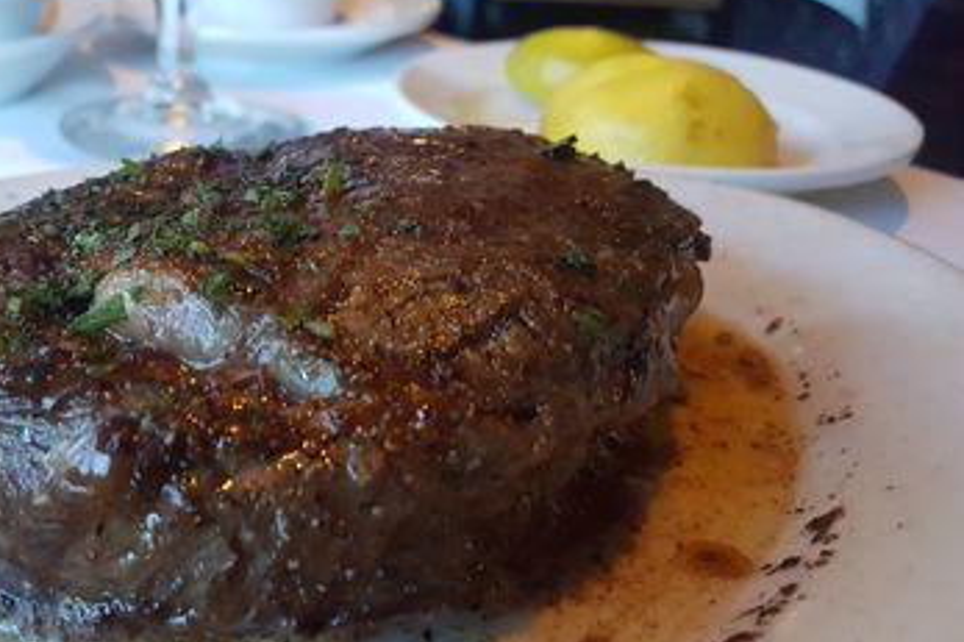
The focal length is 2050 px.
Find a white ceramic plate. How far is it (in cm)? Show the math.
Pixel: (790, 93)
Endpoints: (401, 76), (918, 137)
Apparent size = sqrt((918 - 401)^2 + (137 - 76)^2) = 521 px
Actual size ≈ 17.7 cm
Distance = focal length * actual size / apparent size = 2050 * 17.7 / 521 = 69.6 cm
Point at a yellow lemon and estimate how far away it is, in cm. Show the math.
Pixel: (662, 115)
Endpoints: (548, 104), (773, 126)
Apparent size = sqrt((773 - 548)^2 + (126 - 104)^2) = 226 px
Actual size ≈ 6.9 cm
Distance = focal length * actual size / apparent size = 2050 * 6.9 / 226 = 62.6 cm
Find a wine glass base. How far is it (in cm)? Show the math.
Pixel: (173, 126)
Endpoints: (62, 129), (306, 126)
Apparent size = sqrt((306 - 62)^2 + (129 - 126)^2) = 244 px
Actual size ≈ 8.2 cm
Distance = focal length * actual size / apparent size = 2050 * 8.2 / 244 = 68.9 cm
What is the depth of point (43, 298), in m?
0.460
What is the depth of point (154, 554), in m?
0.441
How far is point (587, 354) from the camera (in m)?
0.463
